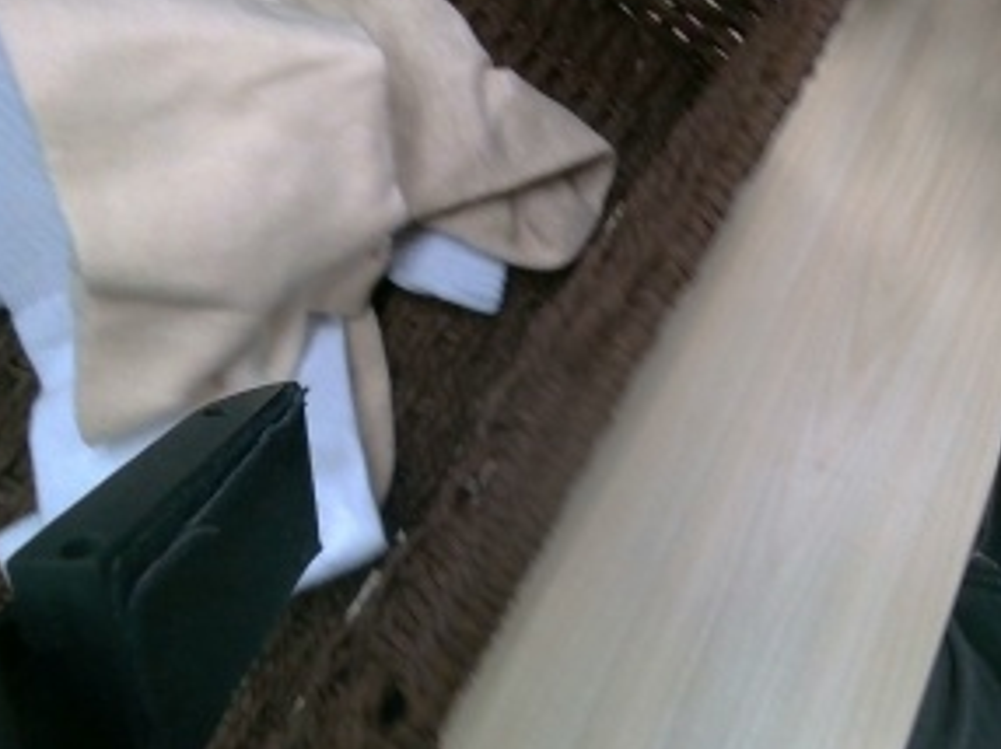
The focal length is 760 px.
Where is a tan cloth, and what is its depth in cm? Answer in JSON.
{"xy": [267, 124], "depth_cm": 18.4}
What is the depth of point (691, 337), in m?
0.27
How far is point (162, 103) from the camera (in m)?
0.17
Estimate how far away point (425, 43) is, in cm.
23.0
